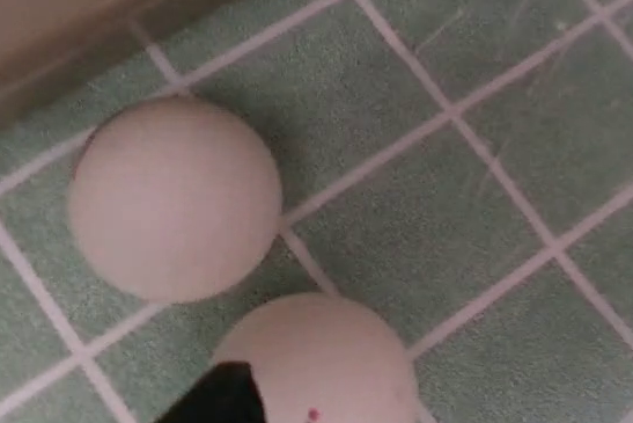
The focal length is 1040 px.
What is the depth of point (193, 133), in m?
0.196
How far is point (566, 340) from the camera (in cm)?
23.0
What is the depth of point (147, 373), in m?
0.211
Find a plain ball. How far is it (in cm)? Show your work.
Pixel: (175, 183)
Edge pixels: (81, 154), (270, 248)
Size in pixels = √((270 − 81)² + (248 − 154)²) = 211 px
True size ≈ 3.9 cm
Depth = focal length × true size ÷ size in pixels = 1040 × 3.9 ÷ 211 = 19.2 cm
